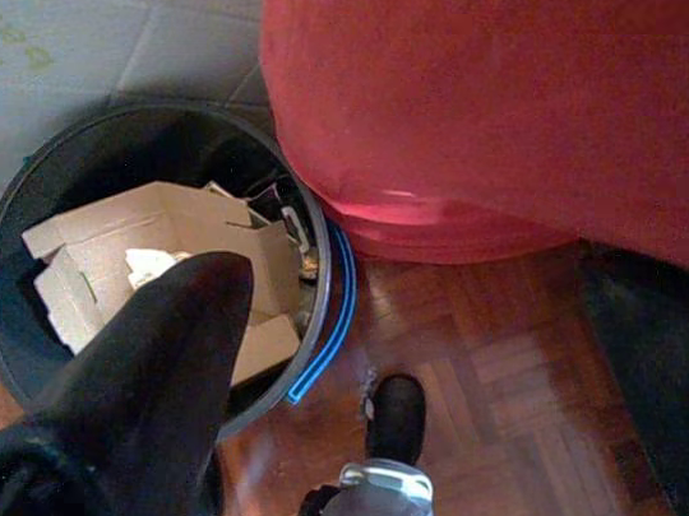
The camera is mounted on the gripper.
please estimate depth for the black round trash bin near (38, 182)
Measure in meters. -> 0.48 meters
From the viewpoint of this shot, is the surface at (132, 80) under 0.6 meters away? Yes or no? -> yes
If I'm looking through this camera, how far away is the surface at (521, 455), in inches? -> 25 inches
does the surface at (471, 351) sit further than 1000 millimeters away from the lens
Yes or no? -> no
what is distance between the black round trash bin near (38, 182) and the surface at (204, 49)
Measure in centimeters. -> 19 centimeters
